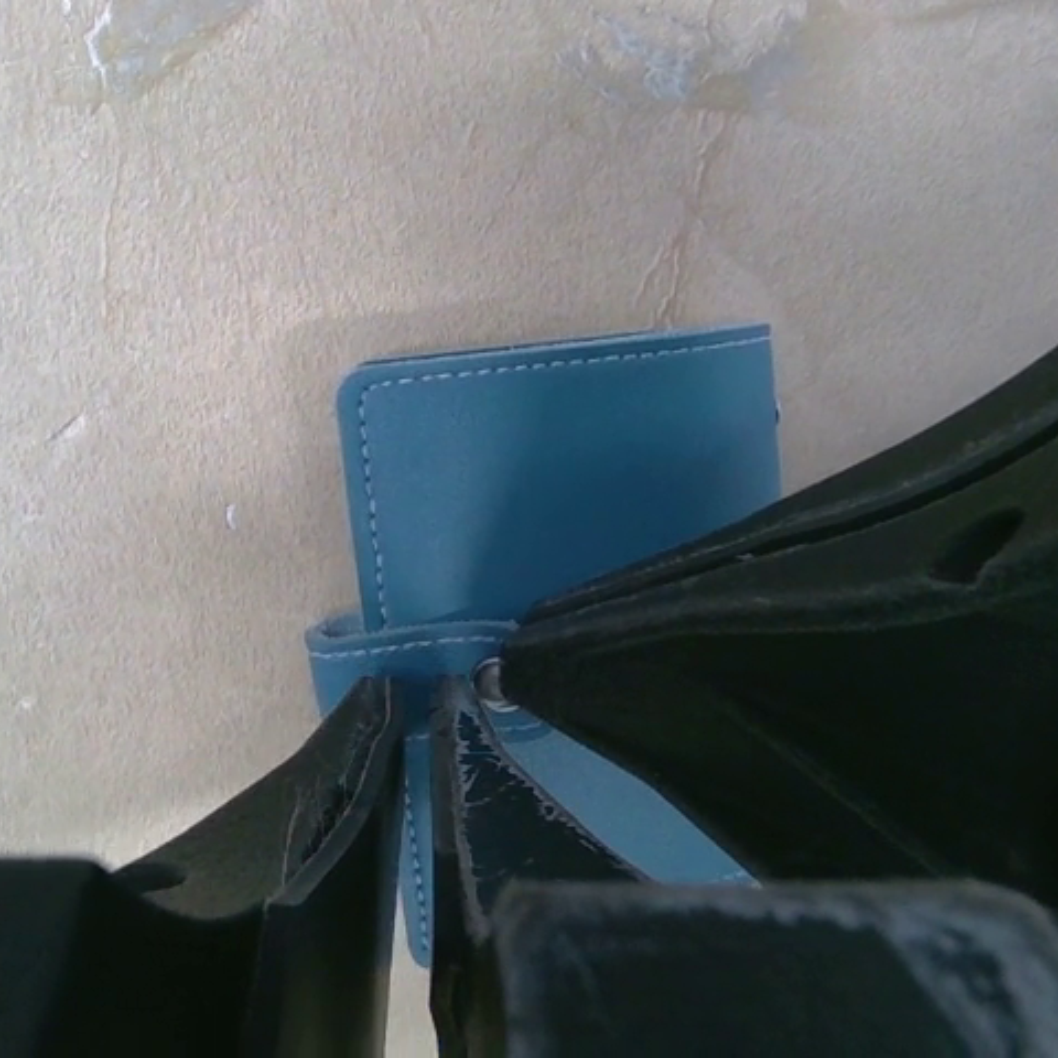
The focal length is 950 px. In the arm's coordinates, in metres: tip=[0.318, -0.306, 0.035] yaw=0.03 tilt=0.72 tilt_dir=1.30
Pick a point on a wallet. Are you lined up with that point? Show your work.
Wallet: at (545, 461)
Going straight down, the gripper lands at: (391, 660)
Offset right in the image ≈ 0.022 m
Offset up in the image ≈ 0.036 m
Image right, in the arm's axes = (cos(yaw), sin(yaw)) = (cos(0.03), sin(0.03)) = (1.000, 0.030)
Image up, in the arm's axes = (-sin(yaw), cos(yaw)) = (-0.030, 1.000)
Move = offset right × image right + offset up × image up = 0.022 × (1.000, 0.030) + 0.036 × (-0.030, 1.000) = (0.021, 0.037) m
Target = tip + move = (0.318, -0.306) + (0.021, 0.037) = (0.339, -0.269) m
Length of the move = √(0.021² + 0.037²) = 0.043 m
Lined up (within 0.02 m)? 0.043 ≥ 0.02, so no
